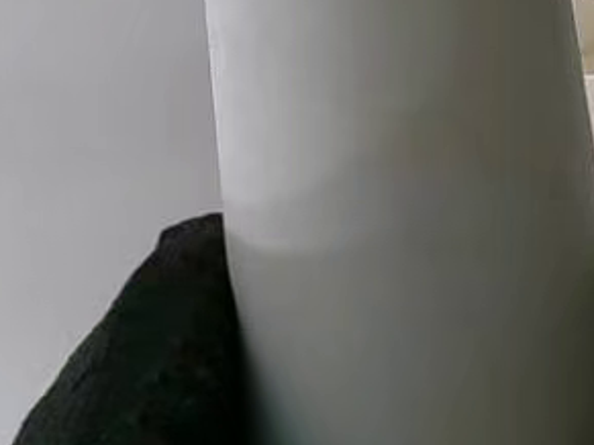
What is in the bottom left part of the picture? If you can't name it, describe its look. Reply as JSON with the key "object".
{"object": "a dark, nearly black shape with a sloping, rounded edge"}

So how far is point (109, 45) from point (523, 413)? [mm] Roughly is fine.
832 mm

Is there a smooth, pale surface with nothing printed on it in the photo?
Yes, there is a smooth, plain pale surface in view.

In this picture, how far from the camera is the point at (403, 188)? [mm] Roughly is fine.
68 mm

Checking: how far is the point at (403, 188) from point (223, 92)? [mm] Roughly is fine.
22 mm

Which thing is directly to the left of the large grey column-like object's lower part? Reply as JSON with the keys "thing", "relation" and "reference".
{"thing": "dark, nearly black object", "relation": "next to, on the left of", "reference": "large grey column-like object"}

